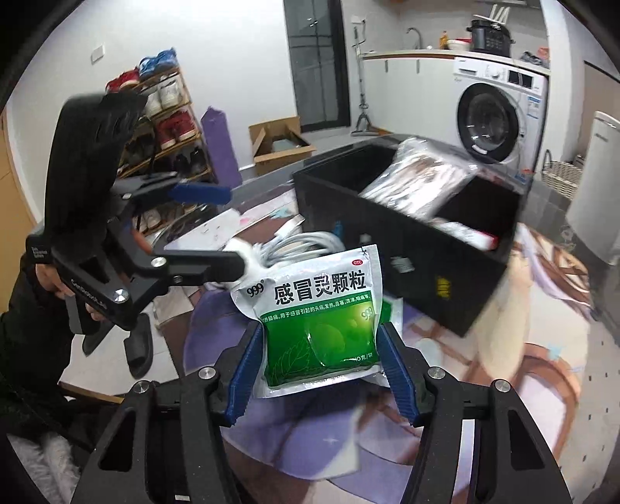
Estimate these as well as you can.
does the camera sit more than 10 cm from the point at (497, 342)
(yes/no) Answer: Yes
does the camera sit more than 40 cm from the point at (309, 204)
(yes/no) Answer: No
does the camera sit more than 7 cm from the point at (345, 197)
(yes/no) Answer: Yes
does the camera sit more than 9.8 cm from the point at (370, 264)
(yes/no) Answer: Yes
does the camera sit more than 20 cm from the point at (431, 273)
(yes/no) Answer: No
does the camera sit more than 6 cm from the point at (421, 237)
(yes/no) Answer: Yes
